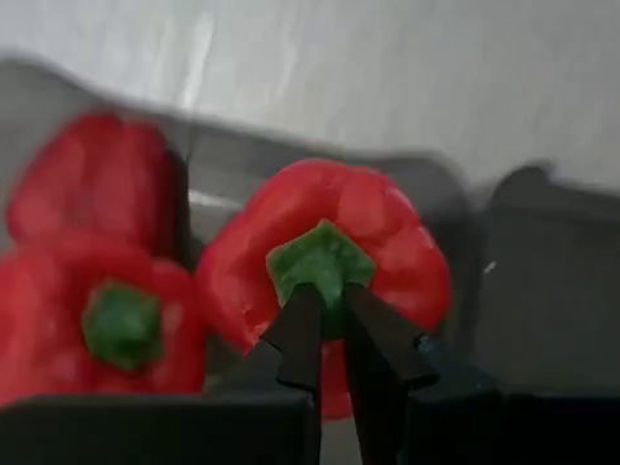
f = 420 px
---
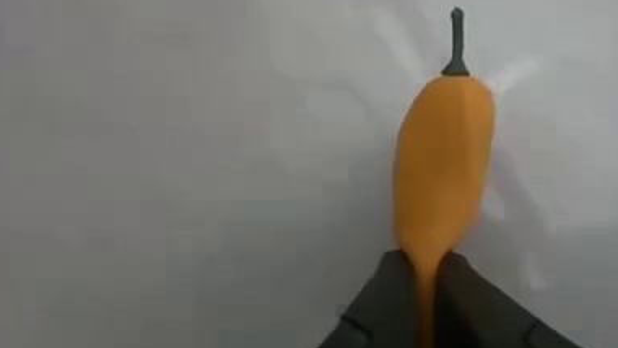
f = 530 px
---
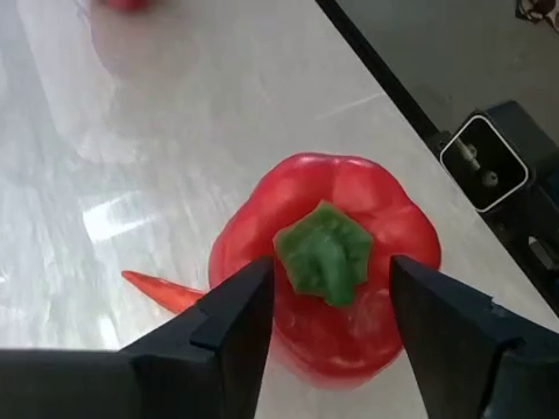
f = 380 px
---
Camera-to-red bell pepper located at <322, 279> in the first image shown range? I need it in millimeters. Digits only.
105
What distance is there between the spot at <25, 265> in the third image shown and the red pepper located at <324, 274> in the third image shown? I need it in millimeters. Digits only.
157
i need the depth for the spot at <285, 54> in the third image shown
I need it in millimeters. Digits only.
257
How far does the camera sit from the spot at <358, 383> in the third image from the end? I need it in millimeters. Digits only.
83
